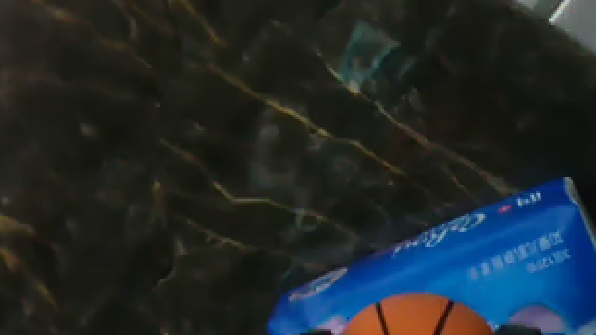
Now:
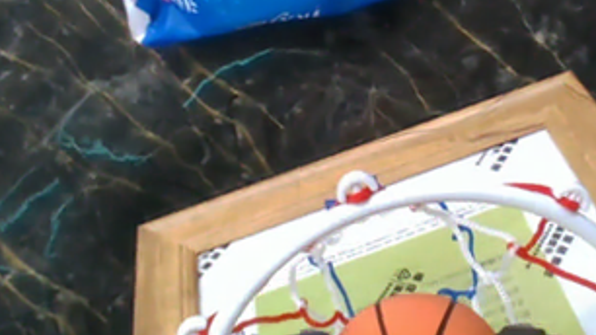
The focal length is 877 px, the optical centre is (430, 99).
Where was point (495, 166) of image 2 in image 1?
out of view
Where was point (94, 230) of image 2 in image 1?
out of view
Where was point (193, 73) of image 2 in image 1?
out of view
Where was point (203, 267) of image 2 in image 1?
out of view
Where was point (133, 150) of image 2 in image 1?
out of view
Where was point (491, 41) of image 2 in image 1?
out of view
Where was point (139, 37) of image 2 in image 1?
out of view
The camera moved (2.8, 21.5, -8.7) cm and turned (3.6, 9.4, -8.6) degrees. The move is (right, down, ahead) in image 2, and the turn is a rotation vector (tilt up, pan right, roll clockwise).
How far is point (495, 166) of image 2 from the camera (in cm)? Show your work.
In image 1: out of view, so can't triangulate
Depth ≈ 46.7 cm
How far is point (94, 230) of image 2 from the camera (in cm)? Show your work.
In image 1: out of view, so can't triangulate
Depth ≈ 49.2 cm
